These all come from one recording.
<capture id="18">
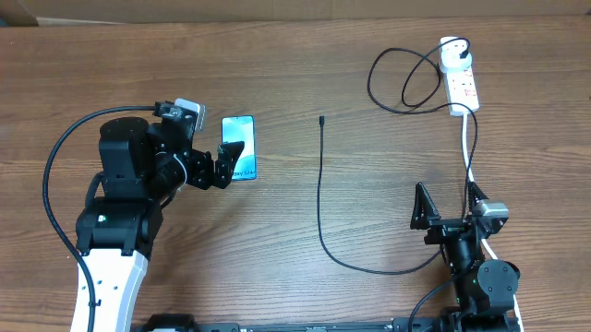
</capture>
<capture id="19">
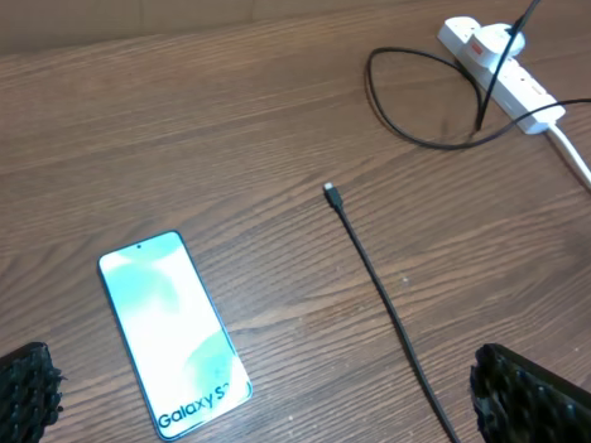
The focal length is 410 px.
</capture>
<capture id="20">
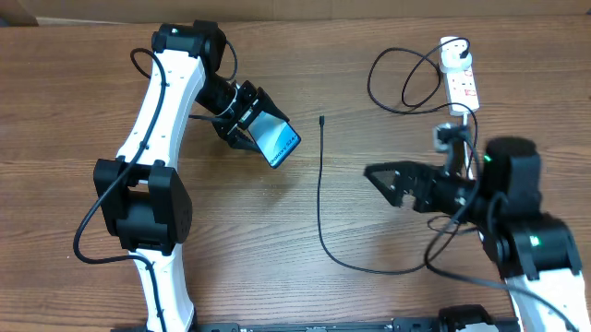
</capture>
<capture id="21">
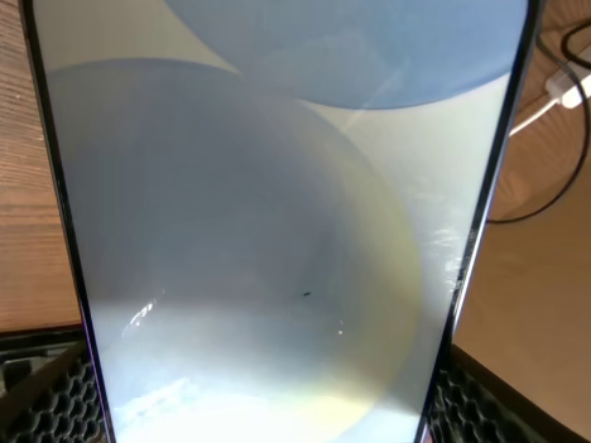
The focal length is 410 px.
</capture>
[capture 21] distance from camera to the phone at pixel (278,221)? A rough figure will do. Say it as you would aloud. seven centimetres
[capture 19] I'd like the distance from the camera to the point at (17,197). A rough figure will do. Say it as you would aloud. thirty-five centimetres
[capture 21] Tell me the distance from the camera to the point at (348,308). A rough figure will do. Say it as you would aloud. eight centimetres
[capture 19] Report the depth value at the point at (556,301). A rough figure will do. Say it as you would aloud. forty-four centimetres
